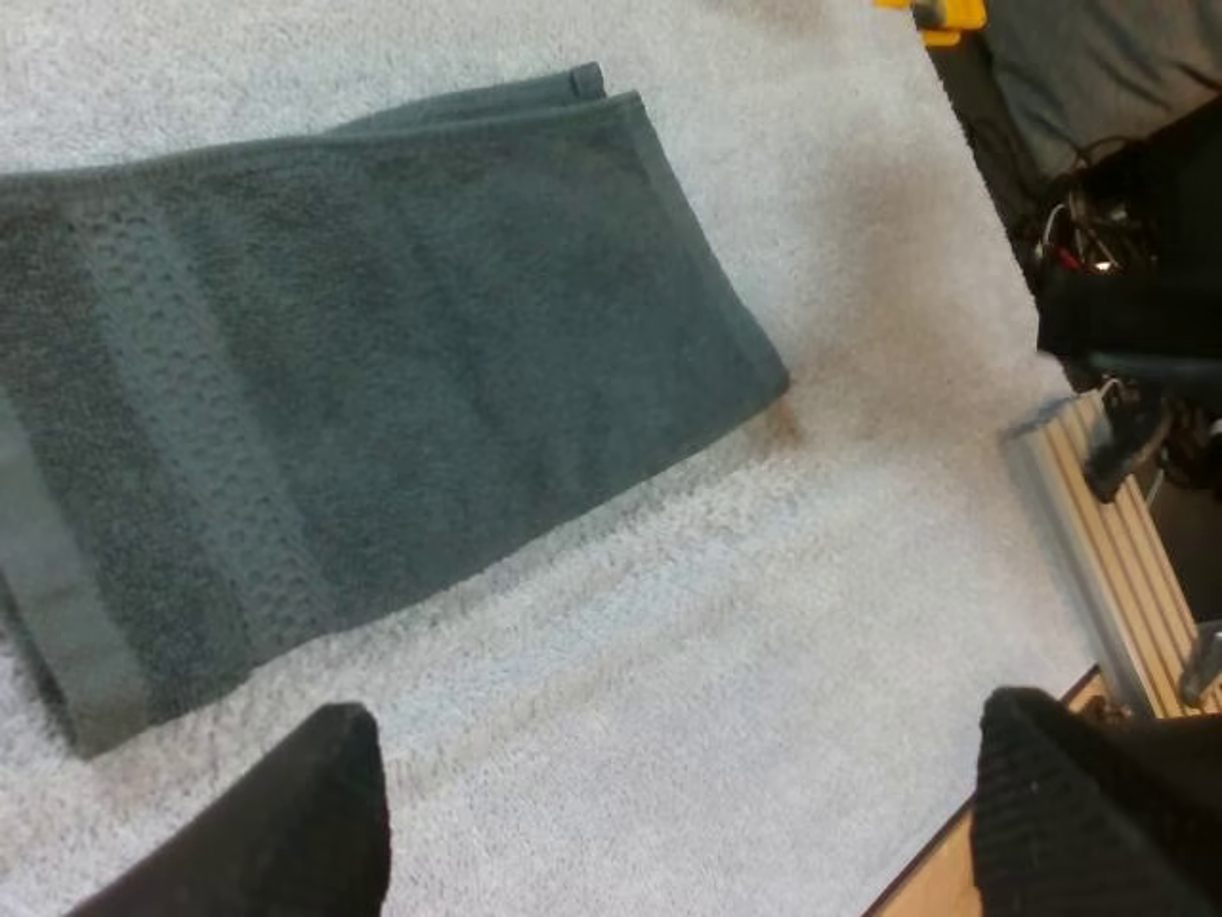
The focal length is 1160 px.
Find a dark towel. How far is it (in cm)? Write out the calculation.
Position in the image: (316, 371)
Edge pixels: (228, 147), (440, 587)
Apparent size = √((440 - 228)² + (587 - 147)²) = 488 px
True size ≈ 15.2 cm
Depth = focal length · true size / apparent size = 1160 · 15.2 / 488 = 36.1 cm
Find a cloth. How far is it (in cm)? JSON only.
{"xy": [701, 705], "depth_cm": 42.6}
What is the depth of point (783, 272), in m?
0.535
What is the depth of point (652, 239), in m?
0.481
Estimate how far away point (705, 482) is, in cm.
46.1
